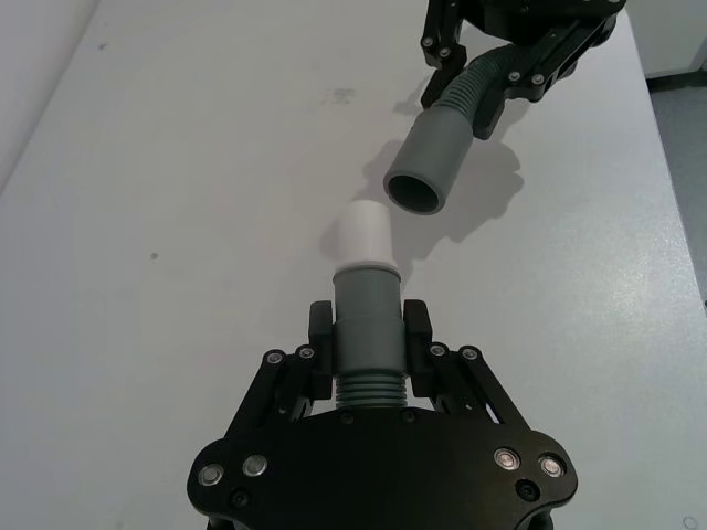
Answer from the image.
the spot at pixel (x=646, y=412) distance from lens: 19.9 centimeters.
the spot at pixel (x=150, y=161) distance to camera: 31.7 centimeters.
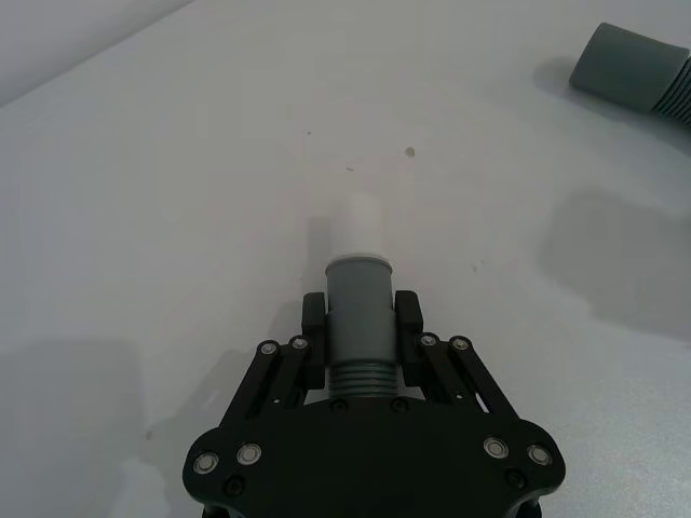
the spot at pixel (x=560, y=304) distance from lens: 17.1 centimeters.
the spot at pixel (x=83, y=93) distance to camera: 24.4 centimeters.
